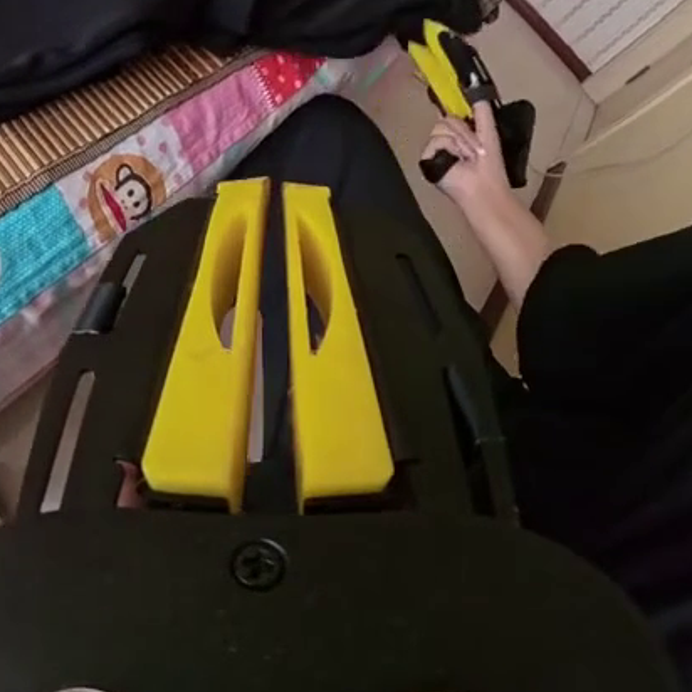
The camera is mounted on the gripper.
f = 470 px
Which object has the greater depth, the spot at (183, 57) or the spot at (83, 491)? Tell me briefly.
I think the spot at (183, 57).
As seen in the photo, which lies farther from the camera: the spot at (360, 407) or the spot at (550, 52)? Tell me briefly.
My answer is the spot at (550, 52).
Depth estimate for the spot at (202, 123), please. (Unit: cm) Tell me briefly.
It's about 36.4 cm away.
